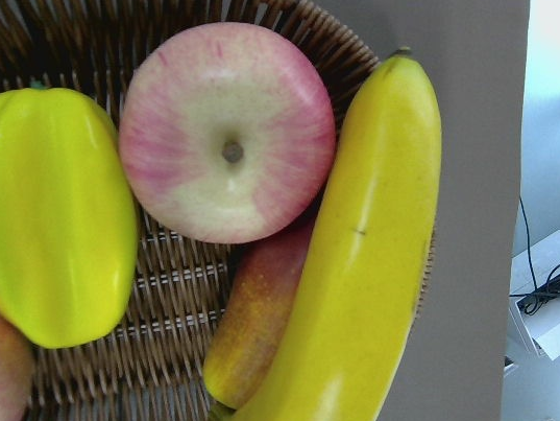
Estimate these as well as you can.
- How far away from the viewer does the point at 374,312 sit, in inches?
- Roughly 6.0 in from the viewpoint.
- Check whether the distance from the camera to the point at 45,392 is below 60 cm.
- yes
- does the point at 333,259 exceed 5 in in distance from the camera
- yes
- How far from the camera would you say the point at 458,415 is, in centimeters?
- Close to 30.5 cm.
